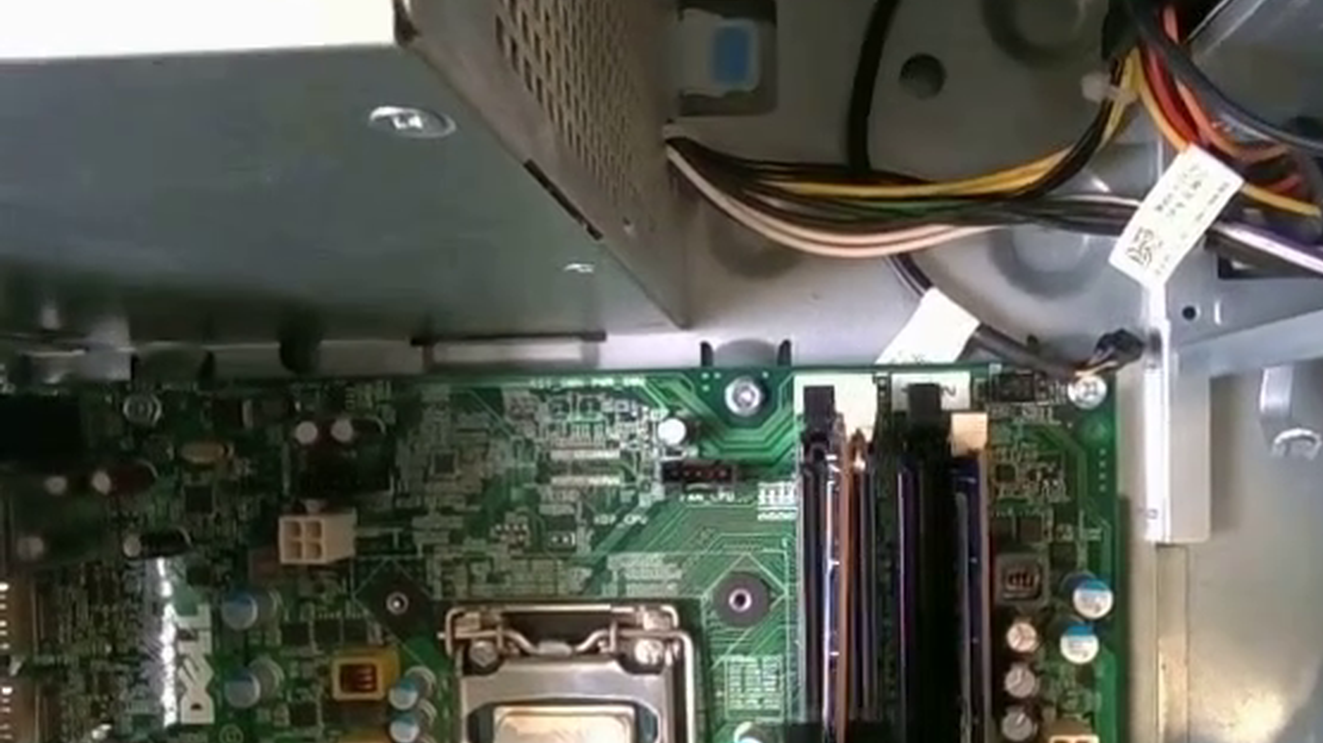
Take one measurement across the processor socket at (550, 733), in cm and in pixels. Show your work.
Real span ≈ 5.0 cm
Edges: (461, 742), (691, 721)
Span in the image = √((691 − 461)² + (742 − 721)²) = 231 px
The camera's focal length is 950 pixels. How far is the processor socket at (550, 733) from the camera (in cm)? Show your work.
Distance = focal length × real span / span in the image = 950 × 5.0 / 231 = 20.6 cm
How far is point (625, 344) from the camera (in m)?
0.207
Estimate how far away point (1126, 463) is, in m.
0.206
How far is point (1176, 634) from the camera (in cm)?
21.5
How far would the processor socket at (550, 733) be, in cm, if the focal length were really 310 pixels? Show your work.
Distance = focal length × real span / span in the image = 310 × 5.0 / 231 = 6.7 cm
